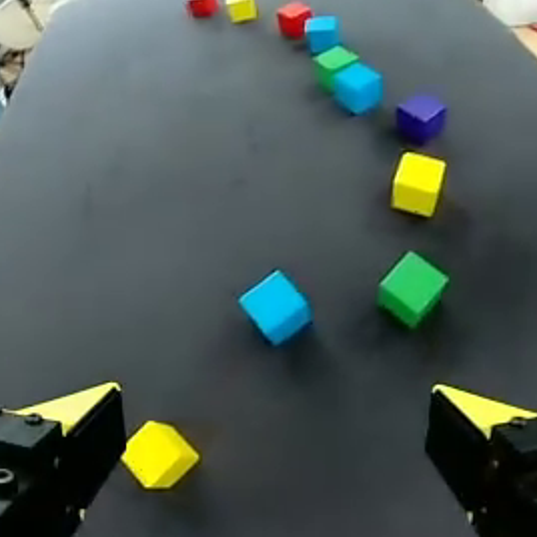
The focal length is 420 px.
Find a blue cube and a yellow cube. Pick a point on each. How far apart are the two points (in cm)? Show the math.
Blue cube: pixel (275, 303), depth ~ 25.7 cm
Yellow cube: pixel (417, 183), depth ~ 28.2 cm
Difference in the image plane ~ 12.6 cm
Depth difference = 28.2 - 25.7 = 2.5 cm
Total distance = sqrt(difference in the image plane**2 + depth difference**2) = sqrt(12.6**2 + 2.5**2) = 12.8 cm
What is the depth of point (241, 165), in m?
0.36
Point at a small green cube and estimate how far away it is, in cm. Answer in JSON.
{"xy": [411, 287], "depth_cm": 24.5}
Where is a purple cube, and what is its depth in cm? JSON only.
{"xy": [421, 117], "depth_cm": 31.3}
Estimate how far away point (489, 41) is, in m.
0.40
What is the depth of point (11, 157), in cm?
45.7
